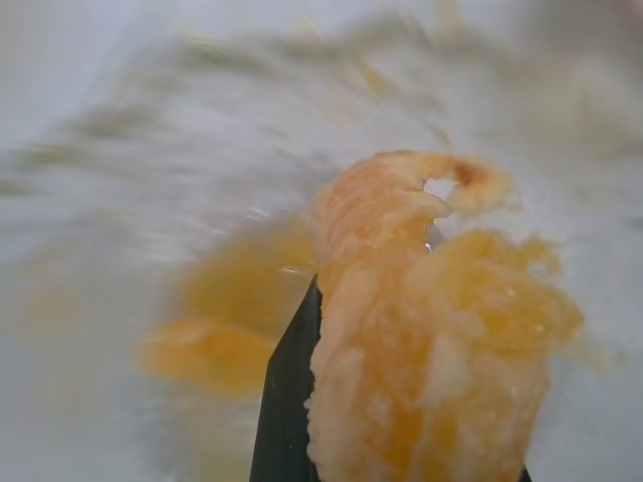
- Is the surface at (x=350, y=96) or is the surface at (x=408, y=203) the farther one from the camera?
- The surface at (x=350, y=96)
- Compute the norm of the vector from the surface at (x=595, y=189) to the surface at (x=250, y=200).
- About 11.3 centimetres
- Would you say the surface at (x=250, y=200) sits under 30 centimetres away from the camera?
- Yes
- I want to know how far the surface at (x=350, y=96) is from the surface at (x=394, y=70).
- About 1.8 centimetres
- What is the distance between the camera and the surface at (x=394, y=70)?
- About 13.4 centimetres
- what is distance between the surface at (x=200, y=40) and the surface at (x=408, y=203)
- About 10.0 centimetres
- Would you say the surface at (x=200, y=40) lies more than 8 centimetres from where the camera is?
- Yes
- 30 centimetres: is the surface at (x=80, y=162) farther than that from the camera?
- No
